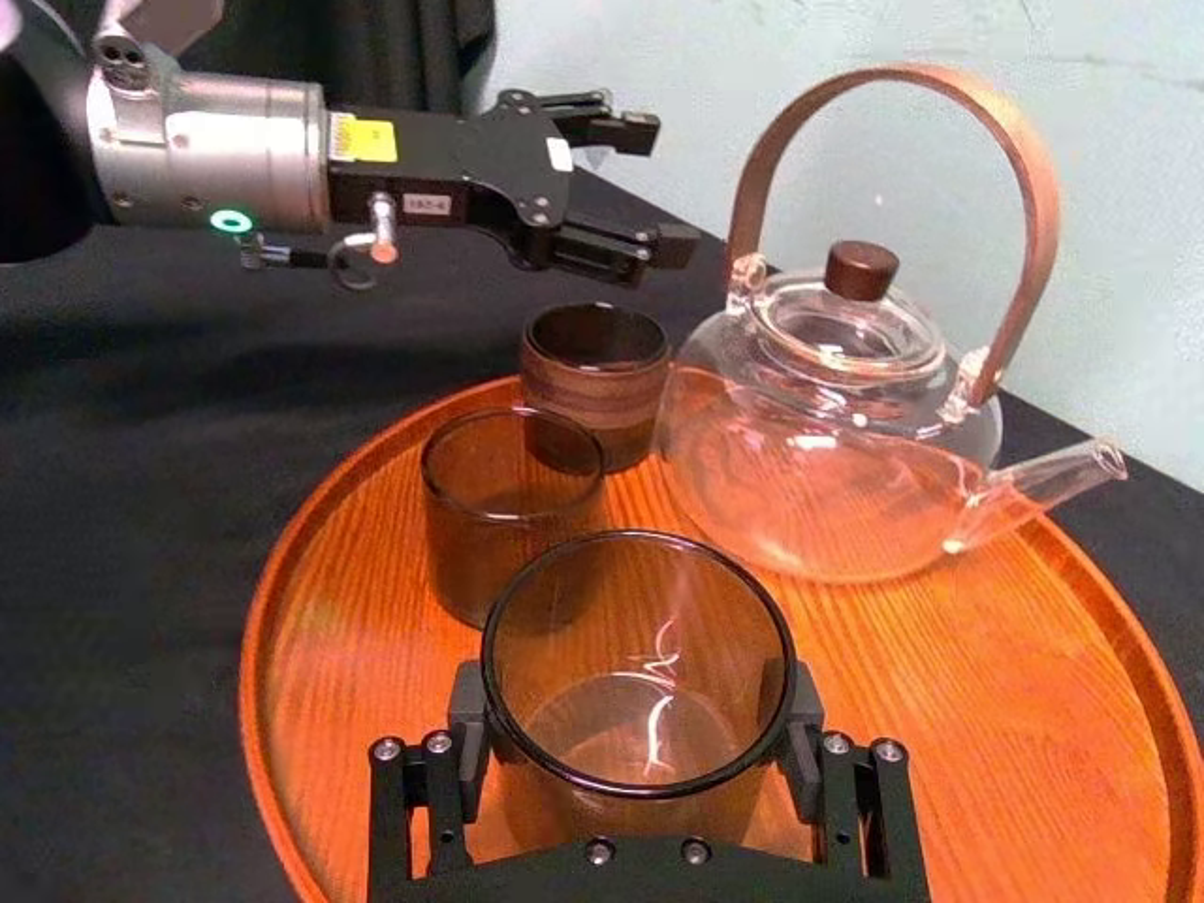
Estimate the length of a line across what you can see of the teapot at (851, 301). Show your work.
Real size ≈ 18.7 cm
Endpoints: (801, 96), (917, 569)
Size in the image = √((917 − 801)² + (569 − 96)²) = 487 px
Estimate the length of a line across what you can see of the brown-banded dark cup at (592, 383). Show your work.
Real size ≈ 6.3 cm
Endpoints: (522, 367), (659, 400)
Size in the image = √((659 − 522)² + (400 − 367)²) = 141 px
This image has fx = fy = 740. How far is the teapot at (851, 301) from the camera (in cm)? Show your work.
Depth = focal length × real size / size in the image = 740 × 18.7 / 487 = 28.4 cm
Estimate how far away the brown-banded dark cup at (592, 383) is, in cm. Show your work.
Depth = focal length × real size / size in the image = 740 × 6.3 / 141 = 33.1 cm
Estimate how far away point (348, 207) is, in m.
0.292
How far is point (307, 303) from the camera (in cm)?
49.0
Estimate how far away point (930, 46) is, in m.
0.450
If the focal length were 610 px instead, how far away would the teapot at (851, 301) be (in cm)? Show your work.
Depth = focal length × real size / size in the image = 610 × 18.7 / 487 = 23.4 cm
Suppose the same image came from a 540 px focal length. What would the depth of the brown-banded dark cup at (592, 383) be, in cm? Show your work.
Depth = focal length × real size / size in the image = 540 × 6.3 / 141 = 24.1 cm
